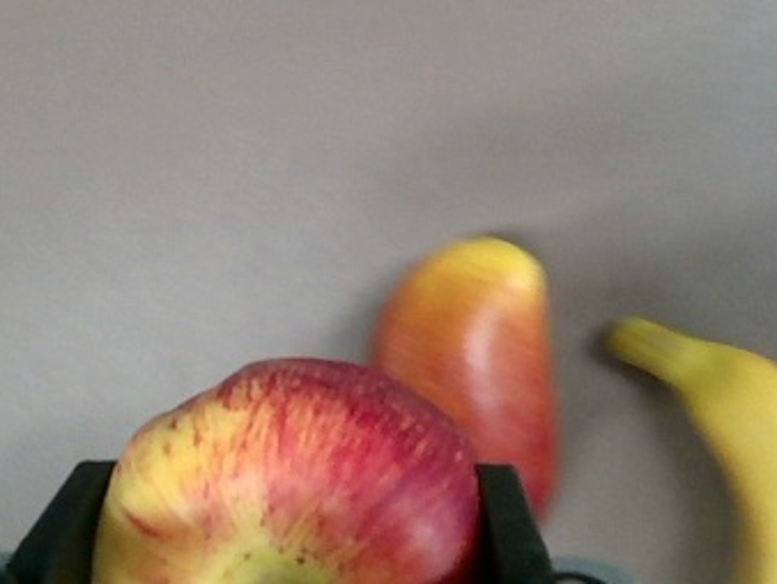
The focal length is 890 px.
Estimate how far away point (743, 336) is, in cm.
33.3
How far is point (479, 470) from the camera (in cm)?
15.2
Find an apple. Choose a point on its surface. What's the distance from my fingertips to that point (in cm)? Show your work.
Where the fingertips would meet: pixel (293, 533), depth ≈ 16.4 cm
Apple: pixel (286, 557), depth ≈ 13.0 cm
Forward = object depth − fingertip depth = 13.0 − 16.4 = -3.4 cm
Right of the fingertips ≈ 0.1 cm
Down from the fingertips ≈ -0.9 cm
Straight-line distance = √(forward² + right² + down²) = √((-3.4)² + 0.1² + (-0.9)²) = 3.5 cm
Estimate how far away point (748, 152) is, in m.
0.34
